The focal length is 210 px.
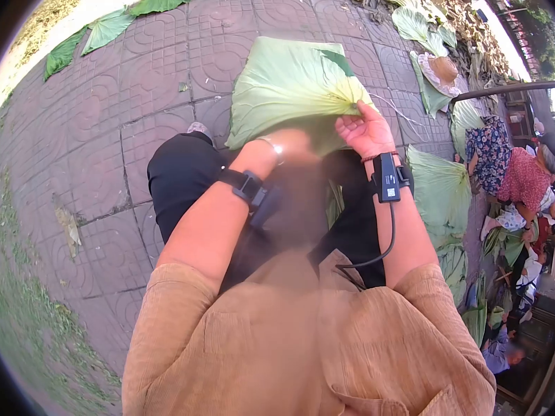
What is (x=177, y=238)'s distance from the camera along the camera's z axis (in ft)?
0.83

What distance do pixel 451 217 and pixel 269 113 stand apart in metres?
1.12

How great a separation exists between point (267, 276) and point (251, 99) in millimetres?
363

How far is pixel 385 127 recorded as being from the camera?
0.31 metres

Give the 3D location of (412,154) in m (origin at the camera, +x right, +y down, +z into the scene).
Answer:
(0.665, -0.270, 0.880)

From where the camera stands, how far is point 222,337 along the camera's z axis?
6.63 inches

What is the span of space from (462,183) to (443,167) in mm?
149

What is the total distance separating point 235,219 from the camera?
285mm

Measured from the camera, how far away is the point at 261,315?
214 millimetres

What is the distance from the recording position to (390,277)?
0.30m

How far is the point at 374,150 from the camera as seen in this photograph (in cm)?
31.8

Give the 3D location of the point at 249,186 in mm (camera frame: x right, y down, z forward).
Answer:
(-37, -28, 278)

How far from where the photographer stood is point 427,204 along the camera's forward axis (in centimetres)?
87.2

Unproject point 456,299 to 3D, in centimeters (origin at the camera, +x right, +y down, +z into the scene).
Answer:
(148.3, 77.8, 118.2)

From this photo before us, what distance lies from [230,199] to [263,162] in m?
0.07

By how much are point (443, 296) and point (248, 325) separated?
0.25 metres

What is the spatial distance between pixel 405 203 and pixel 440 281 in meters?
0.13

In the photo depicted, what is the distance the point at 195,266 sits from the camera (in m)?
0.24
